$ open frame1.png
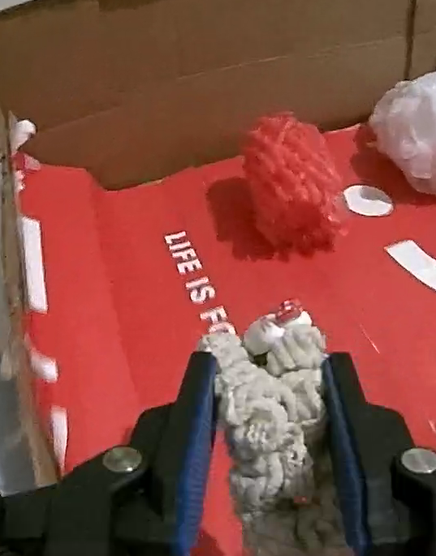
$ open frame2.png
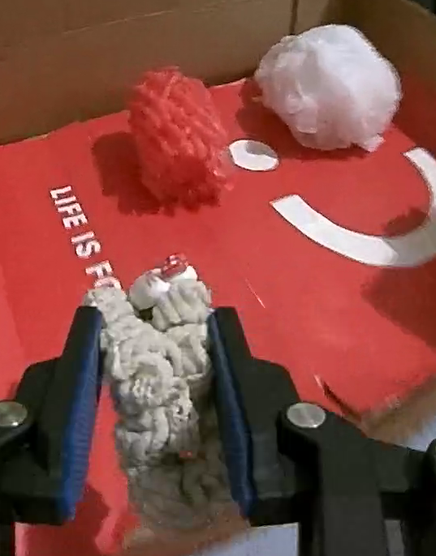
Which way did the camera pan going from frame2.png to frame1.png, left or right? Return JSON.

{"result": "left"}

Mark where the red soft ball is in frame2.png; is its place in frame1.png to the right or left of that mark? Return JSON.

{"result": "right"}

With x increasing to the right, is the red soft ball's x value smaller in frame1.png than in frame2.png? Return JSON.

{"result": "no"}

